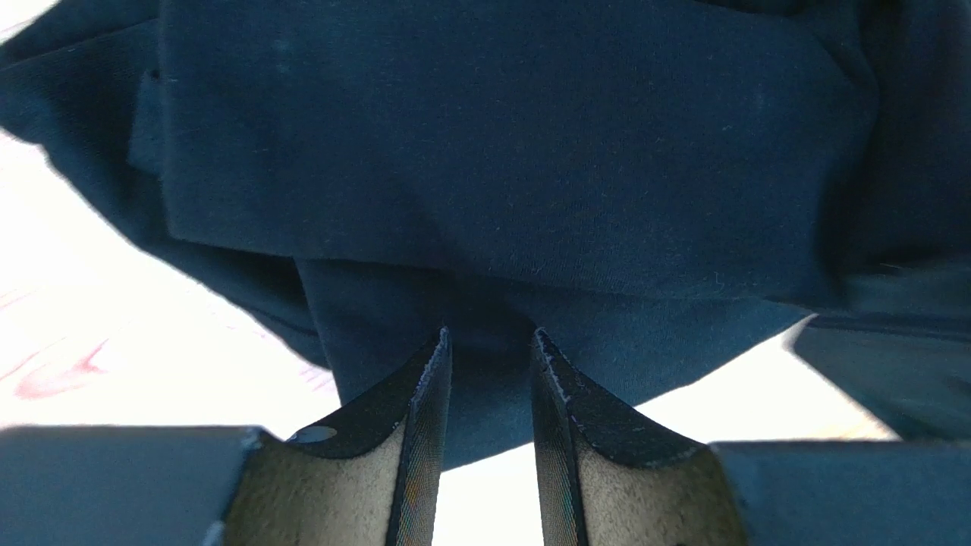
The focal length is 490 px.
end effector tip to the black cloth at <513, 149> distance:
5.8 cm.
